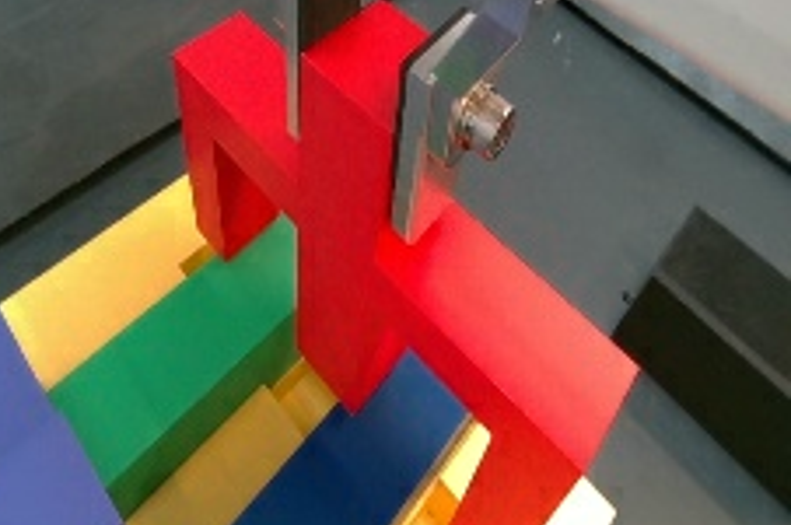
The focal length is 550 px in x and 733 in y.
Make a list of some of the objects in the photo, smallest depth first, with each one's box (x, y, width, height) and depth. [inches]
1. green block: [49, 220, 249, 298]; 7.9 in
2. black block: [616, 210, 175, 298]; 11.3 in

